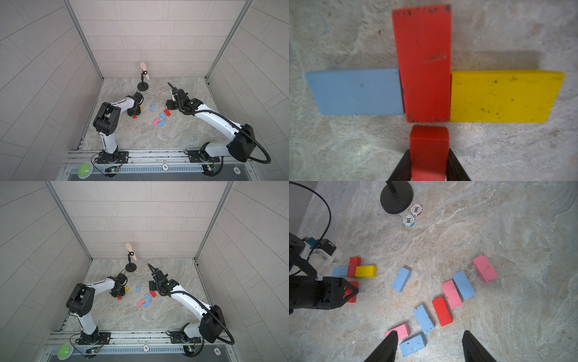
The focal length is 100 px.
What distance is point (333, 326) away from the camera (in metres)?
0.314

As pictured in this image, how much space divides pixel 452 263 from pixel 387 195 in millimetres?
299

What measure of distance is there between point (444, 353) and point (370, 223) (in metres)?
0.434

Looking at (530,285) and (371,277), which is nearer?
(530,285)

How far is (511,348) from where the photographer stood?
0.214 m

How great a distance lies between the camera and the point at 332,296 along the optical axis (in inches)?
8.75

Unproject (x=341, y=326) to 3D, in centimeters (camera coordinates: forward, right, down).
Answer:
(30.8, -26.9, 14.3)

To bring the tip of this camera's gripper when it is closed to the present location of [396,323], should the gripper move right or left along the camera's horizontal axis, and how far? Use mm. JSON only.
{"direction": "left", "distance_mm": 89}

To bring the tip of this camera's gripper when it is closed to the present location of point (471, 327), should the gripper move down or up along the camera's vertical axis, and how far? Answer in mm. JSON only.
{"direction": "down", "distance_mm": 61}

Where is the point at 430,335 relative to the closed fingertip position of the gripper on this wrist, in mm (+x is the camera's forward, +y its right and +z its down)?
(157, 2, 86)

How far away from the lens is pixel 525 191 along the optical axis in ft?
0.866

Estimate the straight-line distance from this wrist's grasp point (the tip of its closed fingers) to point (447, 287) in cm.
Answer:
16.2

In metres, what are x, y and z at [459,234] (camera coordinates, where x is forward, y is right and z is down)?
(0.281, 0.084, -0.108)

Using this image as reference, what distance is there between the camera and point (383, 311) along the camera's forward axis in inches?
11.35

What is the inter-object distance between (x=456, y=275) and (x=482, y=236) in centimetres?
12.1

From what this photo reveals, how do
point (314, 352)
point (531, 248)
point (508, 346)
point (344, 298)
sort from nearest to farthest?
point (508, 346) < point (531, 248) < point (344, 298) < point (314, 352)

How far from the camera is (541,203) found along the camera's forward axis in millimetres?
250

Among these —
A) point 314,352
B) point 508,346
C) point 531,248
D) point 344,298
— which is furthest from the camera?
point 314,352

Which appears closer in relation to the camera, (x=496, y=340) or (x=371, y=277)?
(x=496, y=340)

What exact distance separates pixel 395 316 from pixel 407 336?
2.32 inches

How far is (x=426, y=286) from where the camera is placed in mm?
275

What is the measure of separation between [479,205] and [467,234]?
0.087 metres

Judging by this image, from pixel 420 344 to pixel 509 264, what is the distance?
0.276m

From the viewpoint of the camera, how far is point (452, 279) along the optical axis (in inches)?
10.39

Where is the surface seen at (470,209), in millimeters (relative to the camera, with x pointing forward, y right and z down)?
(287, 117, -177)

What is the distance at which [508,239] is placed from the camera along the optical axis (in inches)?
9.92

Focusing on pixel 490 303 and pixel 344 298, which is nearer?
pixel 490 303
